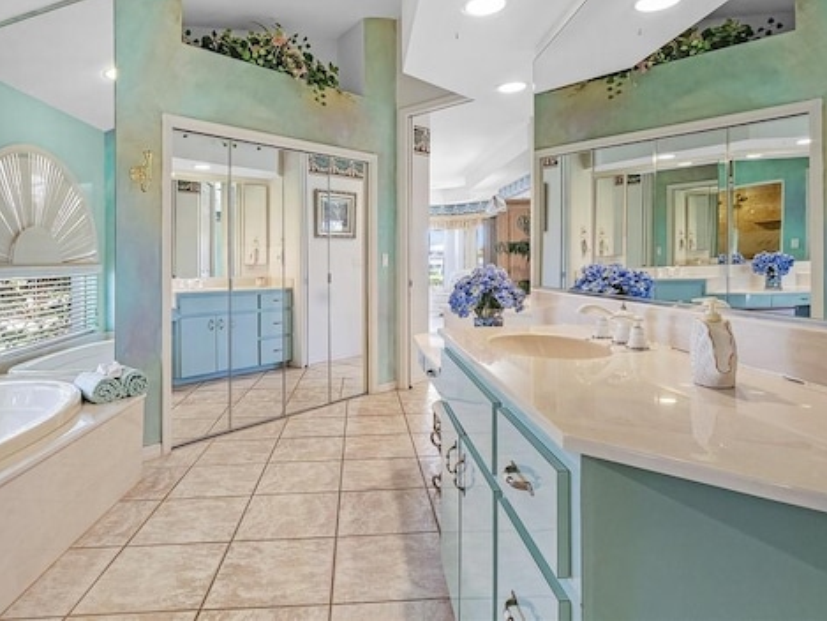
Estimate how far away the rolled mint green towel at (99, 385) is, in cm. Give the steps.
Edge pixels: (74, 384), (122, 384)
Real size ~ 24.7 cm
Size in pixels = 122 - 74 = 48 px
Focal length ~ 470 px
Depth = focal length * real size / size in pixels = 470 * 24.7 / 48 = 241.9 cm
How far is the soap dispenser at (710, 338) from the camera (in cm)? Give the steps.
Edge pixels: (713, 298), (713, 389)
Real size ~ 19.0 cm
Size in pixels = 389 - 298 = 91 px
Depth = focal length * real size / size in pixels = 470 * 19.0 / 91 = 98.1 cm
